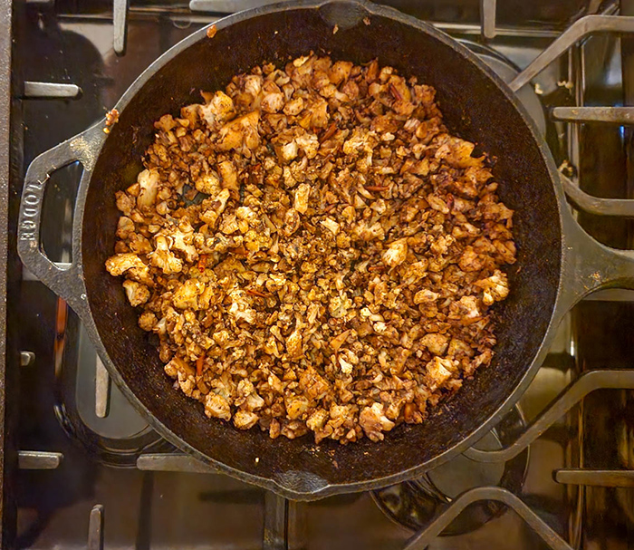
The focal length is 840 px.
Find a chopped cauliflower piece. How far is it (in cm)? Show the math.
Location: (123, 263)
Edge pixels: (106, 265), (142, 260)
Size in pixels = √((142 − 106)² + (265 − 260)²) = 36 px
Actual size ≈ 2.4 cm
Depth = focal length × actual size ÷ size in pixels = 840 × 2.4 ÷ 36 = 56.0 cm
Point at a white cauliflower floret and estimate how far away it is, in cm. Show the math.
Location: (375, 422)
Edge pixels: (369, 407), (381, 440)
Size in pixels = √((381 − 369)² + (440 − 407)²) = 35 px
Actual size ≈ 2.4 cm
Depth = focal length × actual size ÷ size in pixels = 840 × 2.4 ÷ 35 = 57.6 cm
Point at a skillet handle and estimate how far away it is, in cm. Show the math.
Location: (33, 217)
Edge pixels: (50, 287), (64, 142)
Size in pixels = √((64 − 50)² + (287 − 142)²) = 146 px
Actual size ≈ 8.7 cm
Depth = focal length × actual size ÷ size in pixels = 840 × 8.7 ÷ 146 = 50.1 cm
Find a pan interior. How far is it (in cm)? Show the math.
Location: (462, 120)
Edge pixels: (147, 410), (494, 83)
Size in pixels = √((494 − 147)² + (410 − 83)²) = 477 px
Actual size ≈ 31.6 cm
Depth = focal length × actual size ÷ size in pixels = 840 × 31.6 ÷ 477 = 55.6 cm
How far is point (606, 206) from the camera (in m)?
0.533
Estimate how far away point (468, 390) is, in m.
0.572
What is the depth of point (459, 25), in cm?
60.3
